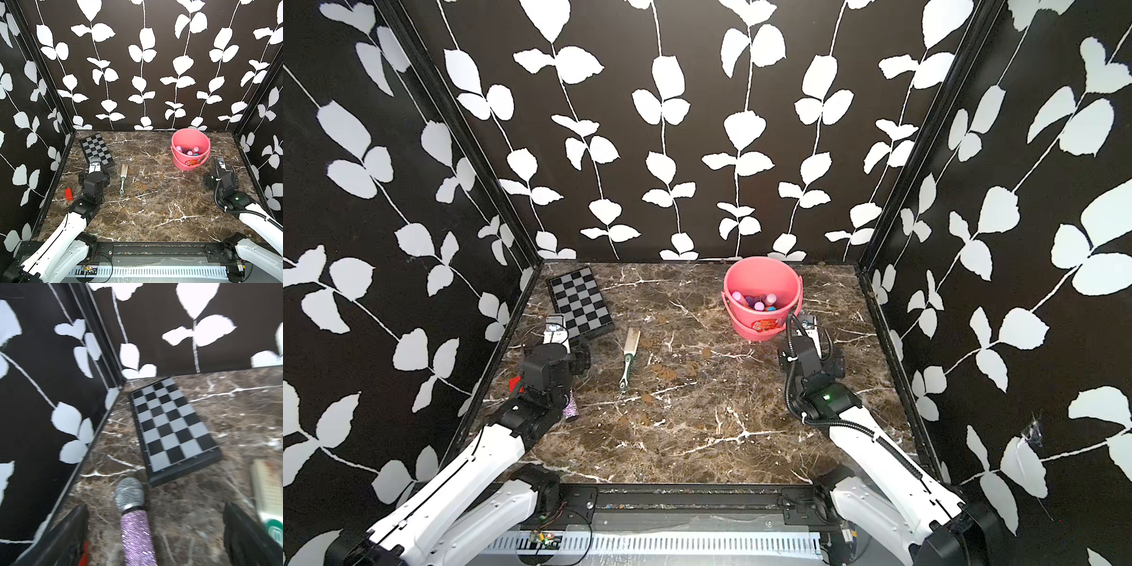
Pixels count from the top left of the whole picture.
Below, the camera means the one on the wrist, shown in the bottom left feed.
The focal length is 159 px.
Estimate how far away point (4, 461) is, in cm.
28.3
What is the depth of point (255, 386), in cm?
40.7
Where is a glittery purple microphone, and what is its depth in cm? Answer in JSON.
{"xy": [135, 523], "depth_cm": 22.8}
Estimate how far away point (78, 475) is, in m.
0.36
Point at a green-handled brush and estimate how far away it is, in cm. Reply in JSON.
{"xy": [270, 496], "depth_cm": 22.2}
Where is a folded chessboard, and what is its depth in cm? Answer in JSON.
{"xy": [170, 427], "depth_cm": 34.5}
